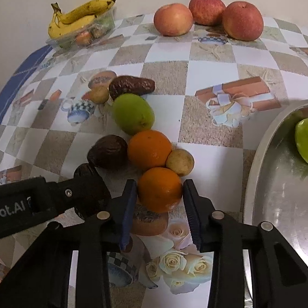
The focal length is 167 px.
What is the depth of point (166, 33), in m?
0.25
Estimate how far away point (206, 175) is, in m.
0.14
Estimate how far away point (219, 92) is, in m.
0.18
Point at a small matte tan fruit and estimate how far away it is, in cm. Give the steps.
Position in the image: (179, 163)
Endpoints: (169, 154), (192, 169)
Span in the image = sqrt((192 - 169)^2 + (169 - 154)^2) = 27 px
Real span: about 2.3 cm
Distance from the camera = focal length * real span / span in the image = 167 * 2.3 / 27 = 14.2 cm
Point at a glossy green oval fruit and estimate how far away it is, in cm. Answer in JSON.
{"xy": [133, 113], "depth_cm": 15.3}
